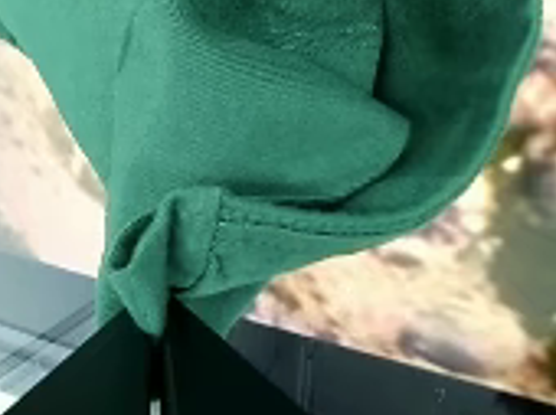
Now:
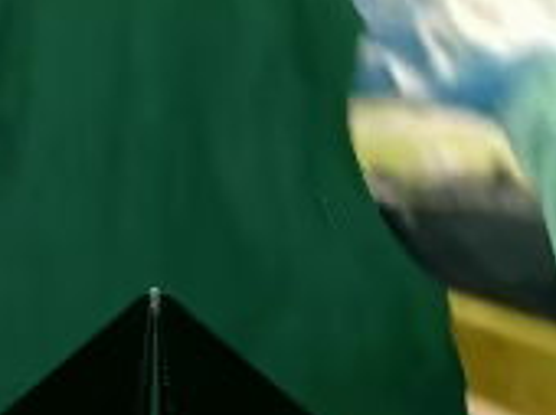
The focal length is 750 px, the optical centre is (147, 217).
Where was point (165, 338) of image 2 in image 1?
on the gripper
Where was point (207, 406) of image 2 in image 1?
on the gripper
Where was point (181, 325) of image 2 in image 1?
on the gripper
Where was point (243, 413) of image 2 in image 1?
on the gripper
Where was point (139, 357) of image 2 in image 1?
on the gripper
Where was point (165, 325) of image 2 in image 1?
on the gripper
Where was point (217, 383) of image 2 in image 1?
on the gripper
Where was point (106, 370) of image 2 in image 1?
on the gripper
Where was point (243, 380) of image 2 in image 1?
on the gripper
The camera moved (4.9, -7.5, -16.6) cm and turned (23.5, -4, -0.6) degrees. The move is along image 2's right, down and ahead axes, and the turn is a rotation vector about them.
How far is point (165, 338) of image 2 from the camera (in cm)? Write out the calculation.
Match in image 1: it moves with the camera, so can't triangulate
Depth by eye ~ 13.9 cm
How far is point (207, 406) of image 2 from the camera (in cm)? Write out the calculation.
Match in image 1: it moves with the camera, so can't triangulate
Depth by eye ~ 11.1 cm
